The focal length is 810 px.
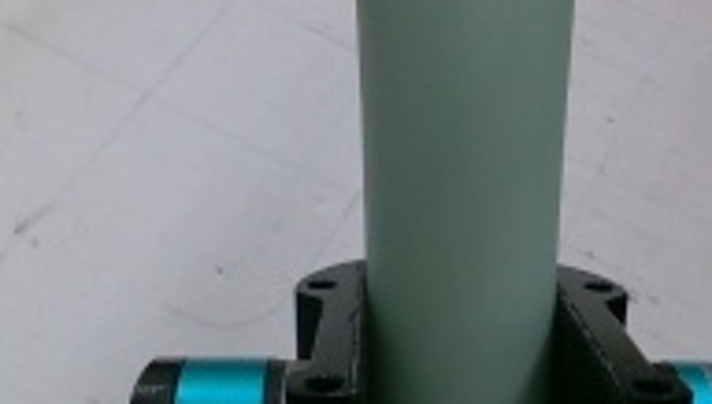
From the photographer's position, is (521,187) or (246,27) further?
(246,27)

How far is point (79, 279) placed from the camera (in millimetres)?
298

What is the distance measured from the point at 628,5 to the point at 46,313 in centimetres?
29.3

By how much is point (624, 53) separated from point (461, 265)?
32.8cm

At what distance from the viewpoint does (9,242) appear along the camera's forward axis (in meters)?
0.30

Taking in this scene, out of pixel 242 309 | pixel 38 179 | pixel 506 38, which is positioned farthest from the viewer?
pixel 38 179

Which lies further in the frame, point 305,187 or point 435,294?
point 305,187

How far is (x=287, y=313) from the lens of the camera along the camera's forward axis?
0.965 ft

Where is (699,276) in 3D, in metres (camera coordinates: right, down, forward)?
(0.135, 0.029, 0.311)

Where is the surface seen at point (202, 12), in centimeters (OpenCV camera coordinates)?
(-6.9, -8.4, 37.3)

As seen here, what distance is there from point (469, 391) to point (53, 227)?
26.4cm

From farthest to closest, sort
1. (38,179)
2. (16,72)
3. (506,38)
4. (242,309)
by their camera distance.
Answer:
(16,72), (38,179), (242,309), (506,38)

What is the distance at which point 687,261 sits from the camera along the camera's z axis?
31.5 centimetres

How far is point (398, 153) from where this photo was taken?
0.247 ft

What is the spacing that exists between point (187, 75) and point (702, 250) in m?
0.23

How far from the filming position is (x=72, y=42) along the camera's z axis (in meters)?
0.36

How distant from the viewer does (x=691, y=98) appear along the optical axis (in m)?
0.36

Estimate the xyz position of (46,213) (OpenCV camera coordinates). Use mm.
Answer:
(-119, 5, 313)

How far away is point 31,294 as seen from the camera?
0.965 feet

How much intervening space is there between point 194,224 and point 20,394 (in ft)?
0.29

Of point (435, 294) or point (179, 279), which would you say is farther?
point (179, 279)

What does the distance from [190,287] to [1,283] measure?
0.07m

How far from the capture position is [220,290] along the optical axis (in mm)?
298
